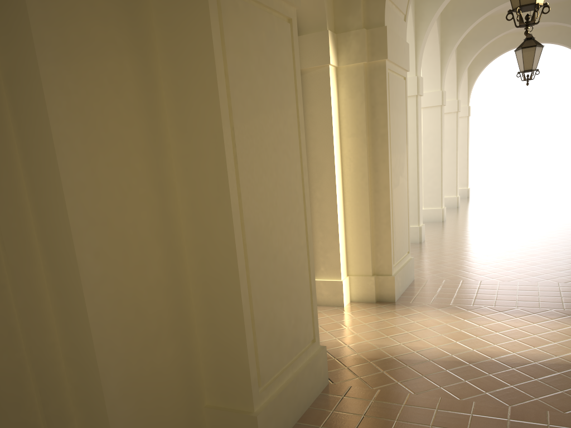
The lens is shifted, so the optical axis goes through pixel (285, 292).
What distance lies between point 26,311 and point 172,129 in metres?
1.58

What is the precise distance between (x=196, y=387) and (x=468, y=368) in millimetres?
2986

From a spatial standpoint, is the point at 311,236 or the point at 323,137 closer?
the point at 311,236

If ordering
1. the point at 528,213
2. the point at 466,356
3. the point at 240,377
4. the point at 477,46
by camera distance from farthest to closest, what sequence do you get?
the point at 477,46, the point at 528,213, the point at 466,356, the point at 240,377

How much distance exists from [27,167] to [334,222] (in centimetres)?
520

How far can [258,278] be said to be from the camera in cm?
381

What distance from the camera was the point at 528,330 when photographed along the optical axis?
6120mm

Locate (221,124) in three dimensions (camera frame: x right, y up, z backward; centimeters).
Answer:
(-43, 113, -328)

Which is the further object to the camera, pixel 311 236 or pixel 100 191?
pixel 311 236

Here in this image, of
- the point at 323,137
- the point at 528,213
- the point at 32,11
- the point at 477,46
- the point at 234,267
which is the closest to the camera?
the point at 32,11

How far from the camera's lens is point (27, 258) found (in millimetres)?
2855

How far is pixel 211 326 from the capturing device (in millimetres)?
3789

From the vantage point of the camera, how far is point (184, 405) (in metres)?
3.76

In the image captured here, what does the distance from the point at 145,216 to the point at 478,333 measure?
4558 millimetres

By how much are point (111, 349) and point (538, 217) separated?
1505 centimetres

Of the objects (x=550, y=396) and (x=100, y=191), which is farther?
(x=550, y=396)

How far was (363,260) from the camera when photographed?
7.75 metres

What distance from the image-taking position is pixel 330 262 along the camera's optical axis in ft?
25.2

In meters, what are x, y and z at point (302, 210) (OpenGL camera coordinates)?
(0.16, 0.75, -4.52)

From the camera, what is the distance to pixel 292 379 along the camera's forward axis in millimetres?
4351

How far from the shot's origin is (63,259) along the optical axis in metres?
2.85

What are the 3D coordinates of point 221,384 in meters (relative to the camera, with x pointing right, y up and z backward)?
(-0.51, -0.74, -3.91)

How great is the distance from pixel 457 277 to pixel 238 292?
6.34 m
